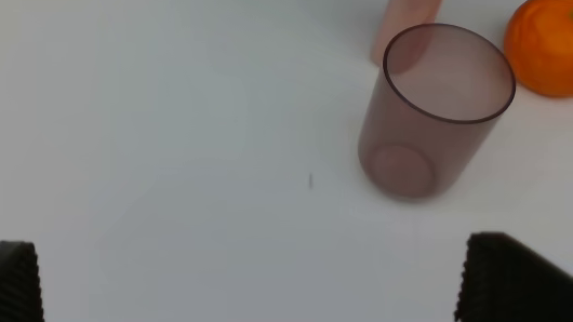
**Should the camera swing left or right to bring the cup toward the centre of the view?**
right

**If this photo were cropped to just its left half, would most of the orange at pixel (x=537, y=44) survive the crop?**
no

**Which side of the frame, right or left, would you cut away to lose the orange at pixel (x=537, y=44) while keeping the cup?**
right

